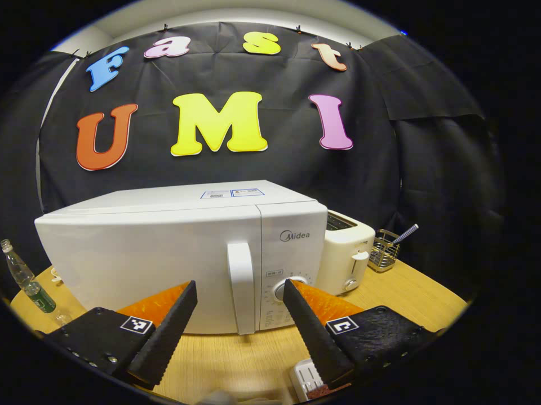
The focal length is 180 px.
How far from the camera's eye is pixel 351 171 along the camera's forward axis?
706 millimetres

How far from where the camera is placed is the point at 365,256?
0.276m

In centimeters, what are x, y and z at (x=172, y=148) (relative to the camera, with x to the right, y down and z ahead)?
(-32.6, -21.1, 51.9)

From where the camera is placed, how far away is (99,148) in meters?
0.405

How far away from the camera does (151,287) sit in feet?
0.467

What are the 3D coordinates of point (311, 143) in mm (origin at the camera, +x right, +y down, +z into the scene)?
(167, -258, 657)

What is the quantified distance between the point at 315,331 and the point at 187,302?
91mm

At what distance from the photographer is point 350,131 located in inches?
26.75

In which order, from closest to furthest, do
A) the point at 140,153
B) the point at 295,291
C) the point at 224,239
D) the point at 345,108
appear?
1. the point at 295,291
2. the point at 224,239
3. the point at 140,153
4. the point at 345,108

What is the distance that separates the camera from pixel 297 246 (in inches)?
7.09

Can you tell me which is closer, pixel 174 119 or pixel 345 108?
pixel 174 119

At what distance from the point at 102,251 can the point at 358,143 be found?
2.863 feet

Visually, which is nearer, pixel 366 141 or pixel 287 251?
pixel 287 251

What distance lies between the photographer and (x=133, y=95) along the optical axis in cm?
41.7

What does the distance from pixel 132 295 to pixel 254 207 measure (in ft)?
0.615

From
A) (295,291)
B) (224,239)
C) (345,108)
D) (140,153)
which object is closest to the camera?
(295,291)

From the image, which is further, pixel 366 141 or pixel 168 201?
pixel 366 141

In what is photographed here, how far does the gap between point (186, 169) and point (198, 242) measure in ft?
1.581

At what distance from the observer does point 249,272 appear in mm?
143

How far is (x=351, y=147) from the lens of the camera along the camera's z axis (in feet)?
2.276

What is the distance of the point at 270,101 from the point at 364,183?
54.1 centimetres

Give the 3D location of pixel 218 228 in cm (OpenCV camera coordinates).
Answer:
(-4.5, 2.6, 15.2)

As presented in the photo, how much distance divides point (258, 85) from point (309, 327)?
0.793 metres
